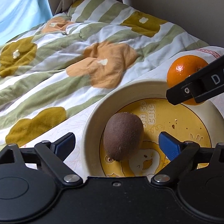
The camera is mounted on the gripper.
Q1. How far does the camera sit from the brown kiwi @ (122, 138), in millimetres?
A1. 172 millimetres

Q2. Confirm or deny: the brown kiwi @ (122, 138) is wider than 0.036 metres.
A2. yes

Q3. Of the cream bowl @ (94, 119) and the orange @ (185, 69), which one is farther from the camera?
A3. the cream bowl

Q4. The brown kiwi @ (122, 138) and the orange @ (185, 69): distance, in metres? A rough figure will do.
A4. 0.10 metres

